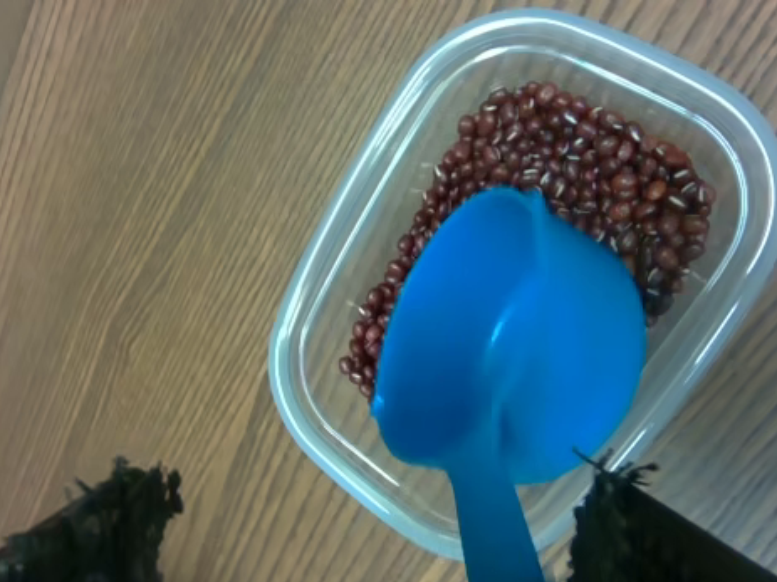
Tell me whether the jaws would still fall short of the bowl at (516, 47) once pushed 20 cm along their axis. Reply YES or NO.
NO

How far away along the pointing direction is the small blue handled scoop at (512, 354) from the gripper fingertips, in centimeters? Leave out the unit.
3.8

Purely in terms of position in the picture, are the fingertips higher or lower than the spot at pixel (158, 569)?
higher

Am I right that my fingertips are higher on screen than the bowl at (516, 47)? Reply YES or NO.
NO

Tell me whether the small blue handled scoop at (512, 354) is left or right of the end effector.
right

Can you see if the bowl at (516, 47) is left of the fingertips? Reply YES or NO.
NO

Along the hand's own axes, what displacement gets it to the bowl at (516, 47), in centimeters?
4.0 to the right, 7.2 up and 10.5 forward

